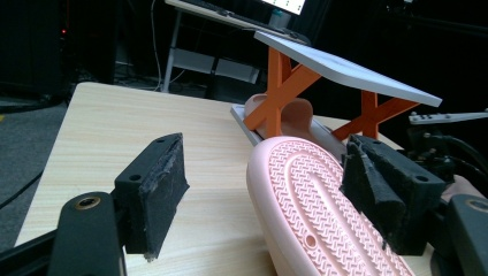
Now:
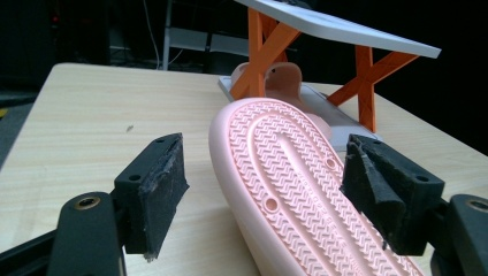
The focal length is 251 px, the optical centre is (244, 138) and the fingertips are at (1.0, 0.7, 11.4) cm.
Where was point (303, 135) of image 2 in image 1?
[331, 175]
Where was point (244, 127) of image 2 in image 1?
[281, 165]
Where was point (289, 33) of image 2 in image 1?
[311, 76]
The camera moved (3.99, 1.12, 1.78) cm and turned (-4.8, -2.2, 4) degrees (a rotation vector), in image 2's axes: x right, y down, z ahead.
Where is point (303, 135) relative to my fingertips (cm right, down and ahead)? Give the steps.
Match in image 1: (331, 175)
Lens distortion: small
With the camera's turn undone = (331, 175) rotated by (4.8, 2.2, -4) degrees = (343, 148)
Parallax in x = 343 - 303 = 40 px
Pixels from centre = 343 - 244 = 99 px
Depth = (focal length * move right - pixels from centre * move ahead) / parallax = (251 * 3.99 - 99 * 1.78) / 40 = (1001.49 - 176.22) / 40 = 825.27 / 40 = 20.6 cm
Right of the camera = (x - centre x) * depth / focal length = (303 - 244) * 20.6 / 251 = 4.8 cm
Down from the camera = (y - centre y) * depth / focal length = (135 - 138) * 20.6 / 251 = -0.2 cm
From the fingertips = (right, down, depth) - fingertips = (4.8, -0.2, 20.6) - (1.0, 0.7, 11.4) = (3.8, -0.9, 9.2) cm
Between the fingers? no
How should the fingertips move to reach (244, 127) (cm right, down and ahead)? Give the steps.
Match in image 1: (281, 165)
Lens distortion: small
With the camera's turn undone = (281, 165) rotated by (4.8, 2.2, -4) degrees = (292, 141)
Parallax in x = 292 - 244 = 48 px
Pixels from centre = 292 - 244 = 48 px
Depth = (focal length * move right - pixels from centre * move ahead) / parallax = (251 * 3.99 - 48 * 1.78) / 48 = (1001.49 - 85.44) / 48 = 916.05 / 48 = 19.1 cm
Right of the camera = (x - centre x) * depth / focal length = (244 - 244) * 19.1 / 251 = 0.0 cm
Down from the camera = (y - centre y) * depth / focal length = (127 - 138) * 19.1 / 251 = -0.8 cm
From the fingertips = (right, down, depth) - fingertips = (0.0, -0.8, 19.1) - (1.0, 0.7, 11.4) = (-1.0, -1.5, 7.7) cm
Between the fingers? no
